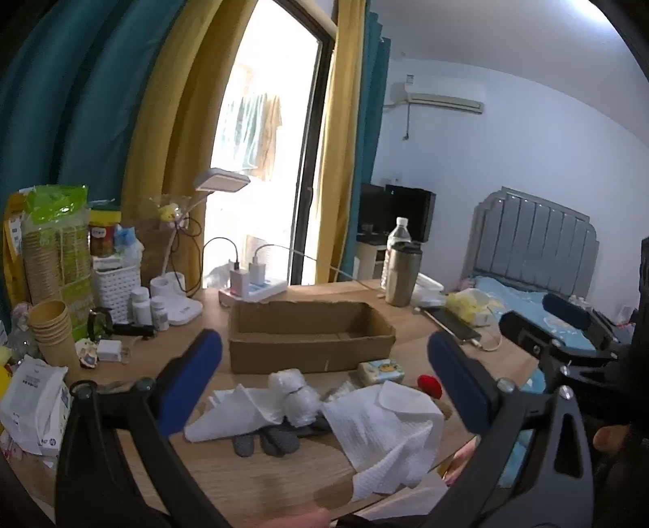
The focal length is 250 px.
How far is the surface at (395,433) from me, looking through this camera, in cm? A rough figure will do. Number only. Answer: 23
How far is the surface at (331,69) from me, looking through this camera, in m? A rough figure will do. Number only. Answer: 1.07
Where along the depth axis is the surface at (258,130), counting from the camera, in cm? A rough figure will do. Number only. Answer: 159
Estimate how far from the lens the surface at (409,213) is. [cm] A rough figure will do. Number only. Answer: 200
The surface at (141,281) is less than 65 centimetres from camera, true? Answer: yes
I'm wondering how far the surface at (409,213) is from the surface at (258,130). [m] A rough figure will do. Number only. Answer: 1.38
